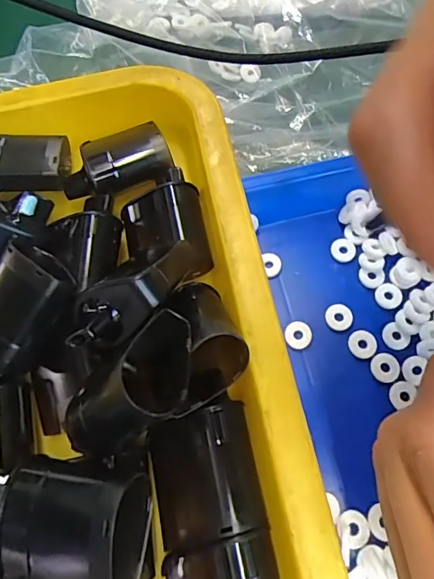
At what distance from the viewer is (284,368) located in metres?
0.178

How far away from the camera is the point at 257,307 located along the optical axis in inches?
7.40

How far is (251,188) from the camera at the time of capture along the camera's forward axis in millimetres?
255

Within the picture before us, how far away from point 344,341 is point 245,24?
23.7 centimetres

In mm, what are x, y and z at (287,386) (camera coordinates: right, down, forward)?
(26, 34, 176)

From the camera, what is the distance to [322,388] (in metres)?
0.236

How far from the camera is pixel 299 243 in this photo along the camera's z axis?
265 mm

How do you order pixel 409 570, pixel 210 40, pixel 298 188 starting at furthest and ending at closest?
pixel 210 40, pixel 298 188, pixel 409 570

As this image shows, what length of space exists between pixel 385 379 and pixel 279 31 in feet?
0.808

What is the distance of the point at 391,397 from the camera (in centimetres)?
22.9

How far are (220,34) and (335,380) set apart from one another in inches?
9.55

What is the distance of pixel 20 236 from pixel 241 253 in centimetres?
9.5

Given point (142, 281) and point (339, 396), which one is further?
point (339, 396)

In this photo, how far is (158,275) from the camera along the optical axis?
0.183 metres

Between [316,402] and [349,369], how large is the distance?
2.3 cm

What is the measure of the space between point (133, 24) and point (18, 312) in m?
0.230

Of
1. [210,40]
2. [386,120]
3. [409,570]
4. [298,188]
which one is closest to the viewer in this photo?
[386,120]

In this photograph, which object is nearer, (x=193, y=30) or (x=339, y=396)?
(x=339, y=396)

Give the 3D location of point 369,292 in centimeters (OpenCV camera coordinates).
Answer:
(8.0, 0.1, 24.8)

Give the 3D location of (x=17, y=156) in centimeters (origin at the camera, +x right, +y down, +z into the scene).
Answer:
(-10.7, -7.1, 25.5)

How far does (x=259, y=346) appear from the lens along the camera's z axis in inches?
7.22

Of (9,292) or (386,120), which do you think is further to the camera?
(9,292)

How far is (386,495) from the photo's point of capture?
14.7 centimetres
